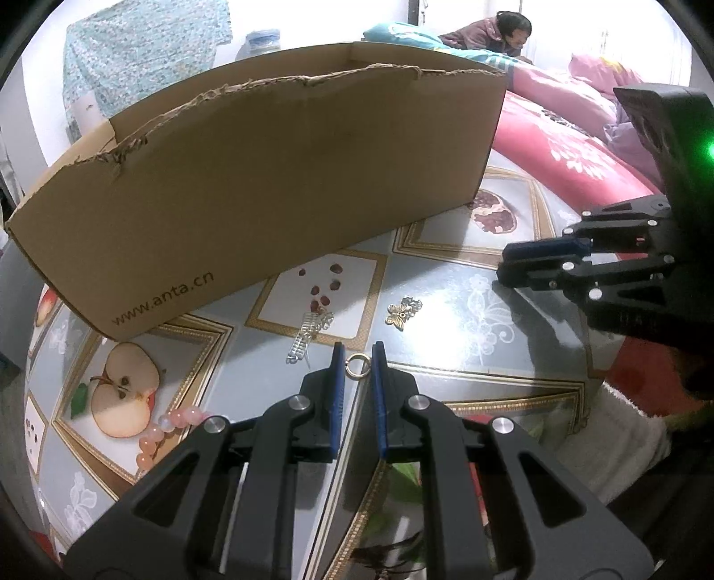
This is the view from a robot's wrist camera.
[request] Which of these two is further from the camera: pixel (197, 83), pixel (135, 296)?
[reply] pixel (197, 83)
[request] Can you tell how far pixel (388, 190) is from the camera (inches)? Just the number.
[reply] 6.0
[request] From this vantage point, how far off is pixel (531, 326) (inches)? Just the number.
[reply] 5.4
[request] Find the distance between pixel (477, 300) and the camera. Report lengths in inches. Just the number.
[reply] 5.9
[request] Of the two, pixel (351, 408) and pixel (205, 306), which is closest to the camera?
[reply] pixel (351, 408)
